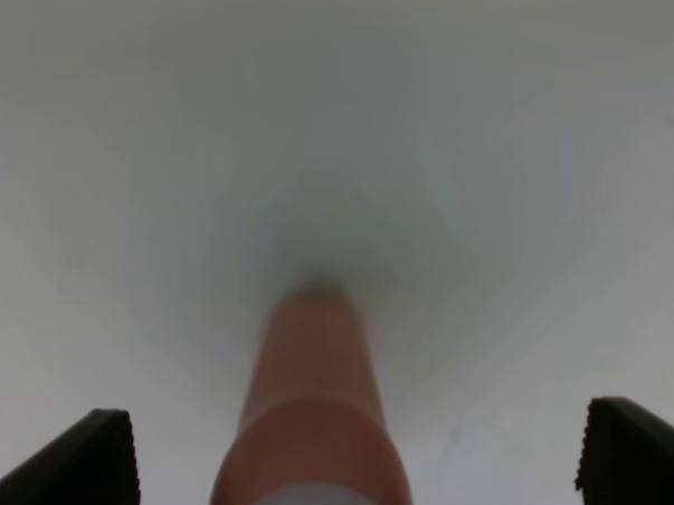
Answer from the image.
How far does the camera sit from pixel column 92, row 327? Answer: roughly 18.4 cm
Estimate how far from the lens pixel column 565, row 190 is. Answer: roughly 19.2 cm
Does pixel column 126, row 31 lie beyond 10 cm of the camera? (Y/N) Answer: Y
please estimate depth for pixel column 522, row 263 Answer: roughly 19.3 cm
